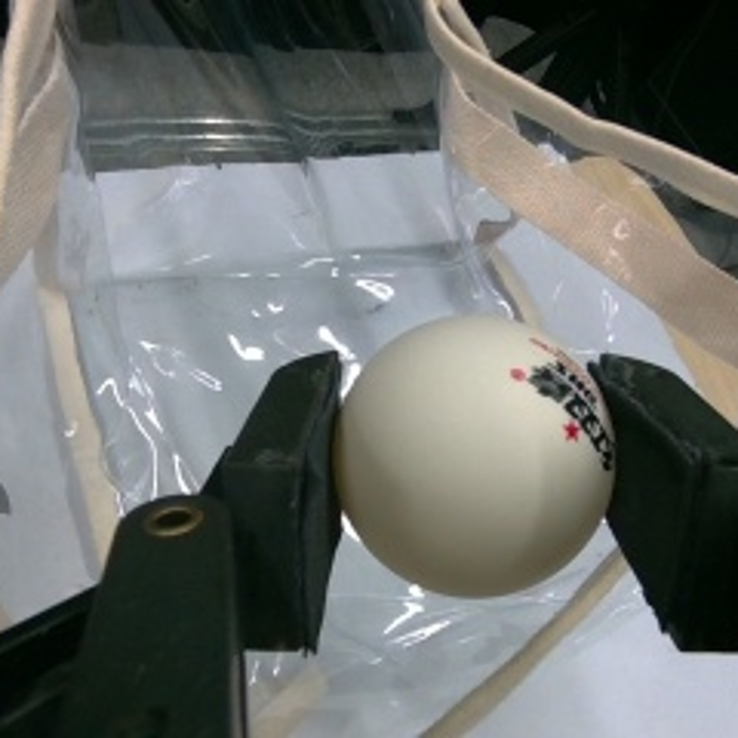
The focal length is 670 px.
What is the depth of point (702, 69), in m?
1.309
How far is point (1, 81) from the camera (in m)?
0.128
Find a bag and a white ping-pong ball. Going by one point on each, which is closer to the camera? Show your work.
Bag: pixel (281, 182), depth: about 38.4 cm
White ping-pong ball: pixel (472, 435), depth: about 8.1 cm
Depths: 8.1 < 38.4
Closer: white ping-pong ball
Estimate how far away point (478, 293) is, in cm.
39.3
